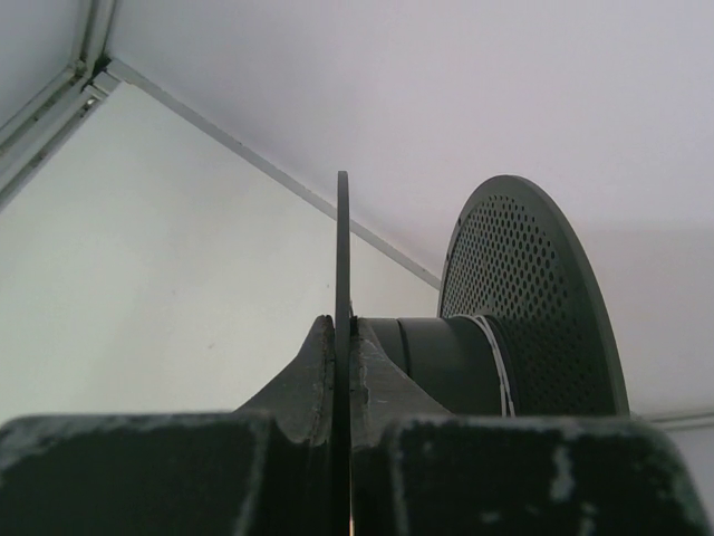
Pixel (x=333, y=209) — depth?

The depth is 716 millimetres.

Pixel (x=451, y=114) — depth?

The depth is 553 millimetres.

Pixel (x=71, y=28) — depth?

The depth is 526 millimetres.

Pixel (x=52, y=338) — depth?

The depth is 437 millimetres.

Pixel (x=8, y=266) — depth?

The depth is 438 millimetres.

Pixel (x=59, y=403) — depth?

The depth is 422 millimetres.

